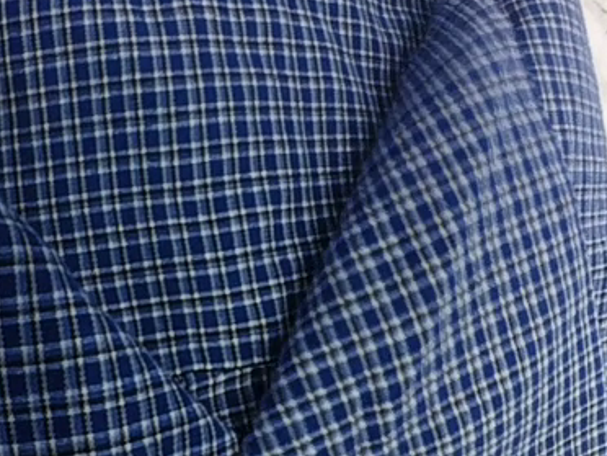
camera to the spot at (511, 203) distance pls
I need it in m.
It's 0.146 m away.
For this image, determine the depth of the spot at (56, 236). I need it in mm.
That's 117 mm.
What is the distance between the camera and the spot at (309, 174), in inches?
5.9 in, roughly.
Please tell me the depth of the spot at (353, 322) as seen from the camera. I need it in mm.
Around 132 mm.
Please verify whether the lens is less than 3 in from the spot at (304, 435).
No
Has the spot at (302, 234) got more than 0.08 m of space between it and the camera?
Yes
